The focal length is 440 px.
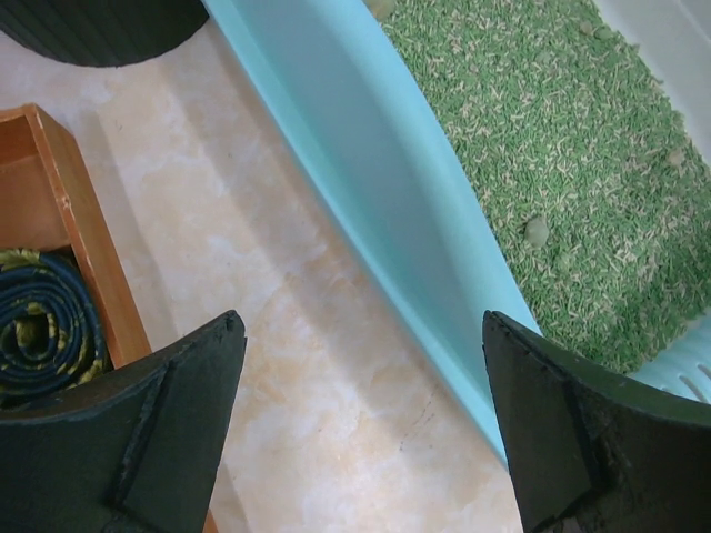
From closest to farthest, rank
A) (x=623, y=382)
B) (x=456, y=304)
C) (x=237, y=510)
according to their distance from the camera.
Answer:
(x=623, y=382) < (x=456, y=304) < (x=237, y=510)

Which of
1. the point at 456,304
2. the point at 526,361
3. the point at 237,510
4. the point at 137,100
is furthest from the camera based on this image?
the point at 137,100

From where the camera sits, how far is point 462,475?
303mm

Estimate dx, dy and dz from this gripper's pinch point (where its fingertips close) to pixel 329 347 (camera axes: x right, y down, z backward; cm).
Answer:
(-2.3, 3.7, -15.4)

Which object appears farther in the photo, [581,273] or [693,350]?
[581,273]

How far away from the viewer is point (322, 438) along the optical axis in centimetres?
29.5

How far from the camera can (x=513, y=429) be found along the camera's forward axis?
0.118 metres

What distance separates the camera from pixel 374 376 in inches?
12.00

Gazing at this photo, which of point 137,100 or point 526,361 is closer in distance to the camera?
point 526,361

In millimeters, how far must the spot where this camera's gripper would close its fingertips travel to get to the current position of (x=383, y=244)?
74

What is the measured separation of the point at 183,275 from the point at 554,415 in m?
0.264

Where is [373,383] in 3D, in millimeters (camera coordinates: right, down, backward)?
(9, 82, -304)

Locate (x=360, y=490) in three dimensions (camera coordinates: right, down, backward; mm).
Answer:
(0, 152, -293)

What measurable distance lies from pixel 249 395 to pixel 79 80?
256mm

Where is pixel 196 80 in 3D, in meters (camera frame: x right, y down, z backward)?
(-0.122, -0.139, -0.319)

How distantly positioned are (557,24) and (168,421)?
0.392m

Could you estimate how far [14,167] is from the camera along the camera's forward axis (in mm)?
290

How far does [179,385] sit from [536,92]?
1.099ft

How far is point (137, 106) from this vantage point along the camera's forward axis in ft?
1.019

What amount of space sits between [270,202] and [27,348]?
17.0 centimetres

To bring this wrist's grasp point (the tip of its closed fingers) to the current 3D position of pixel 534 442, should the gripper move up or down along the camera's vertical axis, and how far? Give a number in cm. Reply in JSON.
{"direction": "down", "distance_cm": 2.3}

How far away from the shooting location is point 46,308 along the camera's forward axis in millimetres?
247

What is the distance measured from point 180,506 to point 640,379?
0.785 ft

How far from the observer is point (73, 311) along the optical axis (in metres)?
0.246

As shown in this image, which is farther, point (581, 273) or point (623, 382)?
point (581, 273)

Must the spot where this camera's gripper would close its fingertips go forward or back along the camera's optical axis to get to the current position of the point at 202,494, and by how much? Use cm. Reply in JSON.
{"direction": "back", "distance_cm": 3.8}

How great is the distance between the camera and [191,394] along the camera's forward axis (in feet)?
0.341
